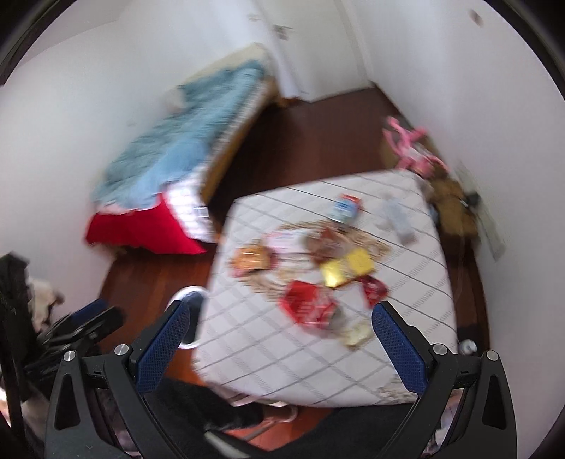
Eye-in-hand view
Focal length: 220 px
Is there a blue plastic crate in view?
no
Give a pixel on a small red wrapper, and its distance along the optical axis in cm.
[373, 290], 38.1 cm
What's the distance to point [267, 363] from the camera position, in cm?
approx. 39.1 cm
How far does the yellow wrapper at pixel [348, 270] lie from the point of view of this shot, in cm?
approx. 43.2 cm
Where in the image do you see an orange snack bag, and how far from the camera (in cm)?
[251, 260], 55.2 cm
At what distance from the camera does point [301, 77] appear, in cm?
approx. 198.2 cm
